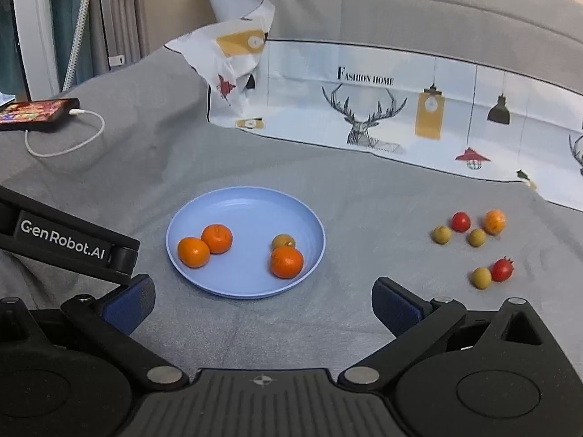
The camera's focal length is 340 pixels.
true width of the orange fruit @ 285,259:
4 centimetres
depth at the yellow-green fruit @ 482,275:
35 centimetres
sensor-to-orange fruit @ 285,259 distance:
37 centimetres
